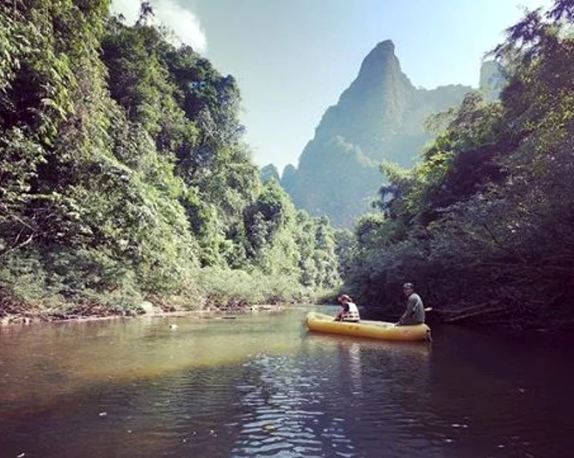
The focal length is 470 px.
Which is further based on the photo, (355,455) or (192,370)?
(192,370)

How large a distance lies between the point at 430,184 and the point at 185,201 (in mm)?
16114

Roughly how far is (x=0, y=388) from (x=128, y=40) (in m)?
24.5

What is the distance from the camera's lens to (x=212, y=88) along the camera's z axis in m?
36.7

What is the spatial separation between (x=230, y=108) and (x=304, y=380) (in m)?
33.6

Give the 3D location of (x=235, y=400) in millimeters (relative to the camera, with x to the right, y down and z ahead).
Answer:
(-584, 1940, 5311)

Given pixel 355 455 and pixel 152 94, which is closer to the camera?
pixel 355 455

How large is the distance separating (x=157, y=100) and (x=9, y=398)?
80.8 feet

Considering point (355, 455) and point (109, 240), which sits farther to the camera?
point (109, 240)

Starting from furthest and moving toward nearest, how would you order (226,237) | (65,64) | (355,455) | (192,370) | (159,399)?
(226,237) > (65,64) > (192,370) > (159,399) > (355,455)

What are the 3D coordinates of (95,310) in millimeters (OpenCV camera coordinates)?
(-6561, 2793, 16143)

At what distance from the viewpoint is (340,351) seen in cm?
975

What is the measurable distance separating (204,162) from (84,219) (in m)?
18.9

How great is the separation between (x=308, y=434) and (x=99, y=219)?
14443 mm

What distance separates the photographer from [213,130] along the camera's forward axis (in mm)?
35171

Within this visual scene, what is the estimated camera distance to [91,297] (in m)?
15.7

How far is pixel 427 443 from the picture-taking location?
397cm

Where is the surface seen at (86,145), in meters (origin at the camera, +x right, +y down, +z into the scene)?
(-7.35, -3.08, 17.25)

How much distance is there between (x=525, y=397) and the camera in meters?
5.65

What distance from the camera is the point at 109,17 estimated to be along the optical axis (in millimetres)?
26195

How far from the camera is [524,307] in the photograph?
583 inches

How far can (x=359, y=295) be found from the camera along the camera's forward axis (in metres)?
27.0

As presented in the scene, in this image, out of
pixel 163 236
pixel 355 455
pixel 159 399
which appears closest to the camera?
pixel 355 455
